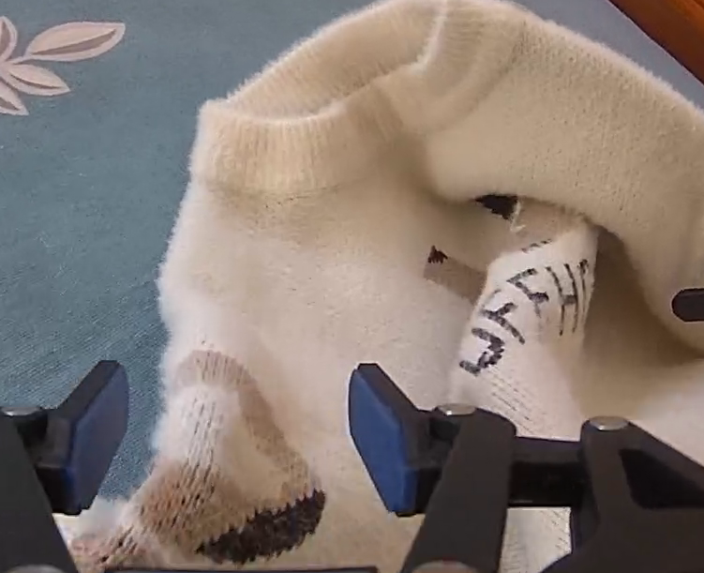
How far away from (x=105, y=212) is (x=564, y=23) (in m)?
0.534

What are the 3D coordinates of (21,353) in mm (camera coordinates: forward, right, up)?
(246, -125, -28)

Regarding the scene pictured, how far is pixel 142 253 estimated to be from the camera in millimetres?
296

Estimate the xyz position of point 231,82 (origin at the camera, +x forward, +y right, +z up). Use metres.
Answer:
(0.383, -0.068, 0.116)

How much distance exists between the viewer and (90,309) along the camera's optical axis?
0.270 metres

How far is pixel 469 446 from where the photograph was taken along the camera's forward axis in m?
0.096

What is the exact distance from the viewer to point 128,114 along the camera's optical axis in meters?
0.336

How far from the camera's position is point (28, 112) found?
30.9 centimetres

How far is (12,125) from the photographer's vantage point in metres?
0.302

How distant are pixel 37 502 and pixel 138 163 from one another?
0.270 meters

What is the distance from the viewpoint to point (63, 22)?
0.353 metres

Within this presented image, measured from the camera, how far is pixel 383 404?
0.403ft

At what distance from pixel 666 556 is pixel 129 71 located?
0.357m

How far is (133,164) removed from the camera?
32.0 cm

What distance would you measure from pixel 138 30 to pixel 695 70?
2.204 feet

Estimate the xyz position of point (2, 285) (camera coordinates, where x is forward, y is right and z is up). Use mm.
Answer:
(257, -140, -2)
